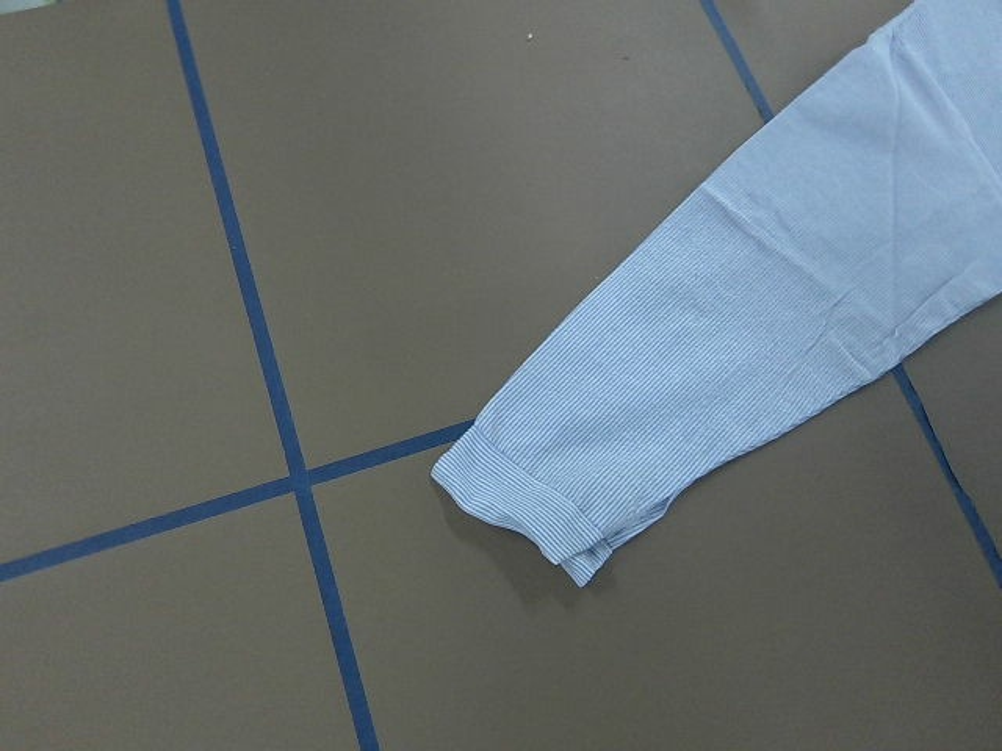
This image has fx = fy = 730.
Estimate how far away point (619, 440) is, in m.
0.466
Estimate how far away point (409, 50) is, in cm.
54.4
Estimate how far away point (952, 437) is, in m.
0.486
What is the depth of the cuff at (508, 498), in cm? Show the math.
Physical size ≈ 11.3 cm
Opposite edges: (449, 451), (596, 568)
Size in the image = √((596 − 449)² + (568 − 451)²) = 188 px
Distance = focal length × physical size ÷ size in the image = 730 × 11.3 ÷ 188 = 43.9 cm
